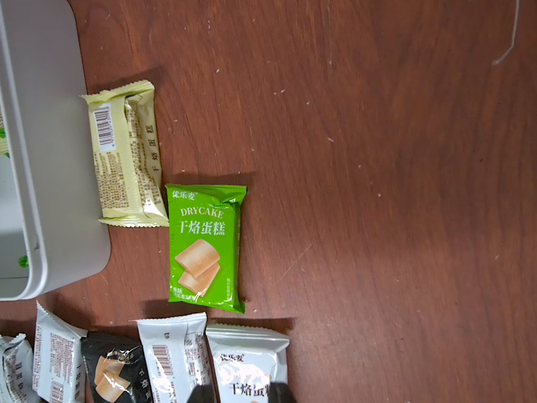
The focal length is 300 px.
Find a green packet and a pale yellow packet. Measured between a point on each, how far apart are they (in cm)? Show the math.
Green packet: at (205, 244), depth ~ 17.5 cm
Pale yellow packet: at (128, 158), depth ~ 17.9 cm
Difference in the image plane ~ 6.7 cm
Depth difference = 17.9 - 17.5 = 0.4 cm
Total distance = sqrt(difference in the image plane**2 + depth difference**2) = sqrt(6.7**2 + 0.4**2) = 6.7 cm
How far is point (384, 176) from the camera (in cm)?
15.5
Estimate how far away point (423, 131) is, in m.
0.15
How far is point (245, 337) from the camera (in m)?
0.18
